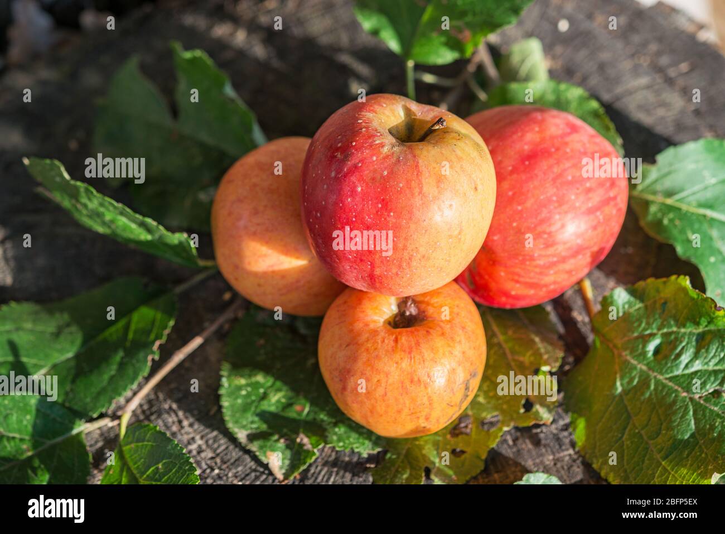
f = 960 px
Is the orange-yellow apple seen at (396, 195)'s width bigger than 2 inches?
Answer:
Yes
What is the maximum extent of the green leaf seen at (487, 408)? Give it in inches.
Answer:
3.5 inches, roughly.
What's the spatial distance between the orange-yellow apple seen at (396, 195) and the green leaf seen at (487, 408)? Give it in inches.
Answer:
About 4.2 inches apart.
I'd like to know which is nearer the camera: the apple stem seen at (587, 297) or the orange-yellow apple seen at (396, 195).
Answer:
That's the orange-yellow apple.
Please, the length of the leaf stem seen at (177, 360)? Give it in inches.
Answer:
Approximately 2.9 inches.
